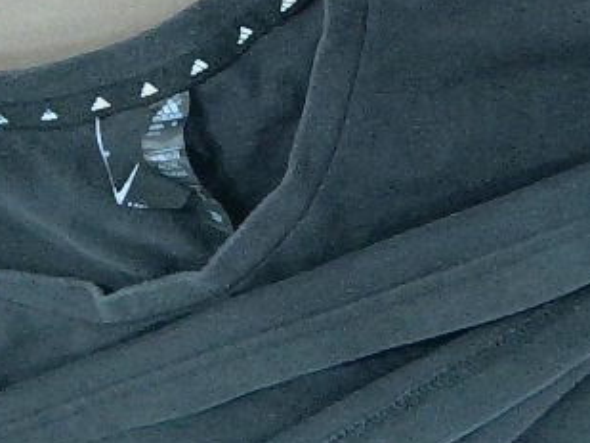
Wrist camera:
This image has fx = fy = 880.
Prompt: Please tell me the depth of the spot at pixel (197, 105) as seen from the camera.
Response: 11.9 inches

Prompt: Report the depth value at the spot at pixel (331, 333).
Response: 11.7 inches

Prompt: What is the distance between the camera and the spot at pixel (503, 96)?
Response: 11.2 inches

Prompt: I need to know: is the spot at pixel (273, 411) over 20 inches from the camera? (yes/no)
Response: No

